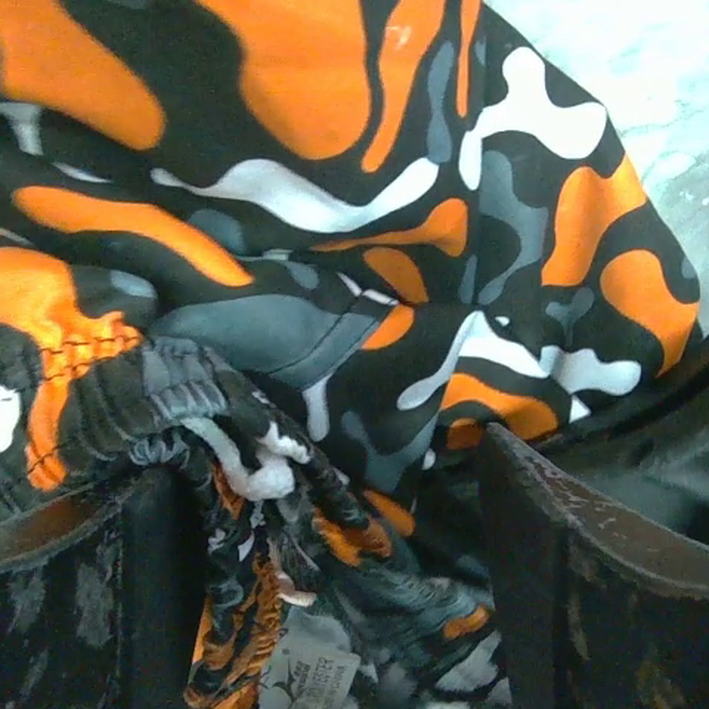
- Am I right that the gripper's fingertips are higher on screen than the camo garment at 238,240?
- No.
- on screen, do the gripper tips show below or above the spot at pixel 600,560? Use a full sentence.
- The gripper tips appear above the spot at pixel 600,560 in the shot.
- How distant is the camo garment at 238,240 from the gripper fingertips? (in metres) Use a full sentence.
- The Euclidean distance from the gripper fingertips to the camo garment at 238,240 is 0.052 m.
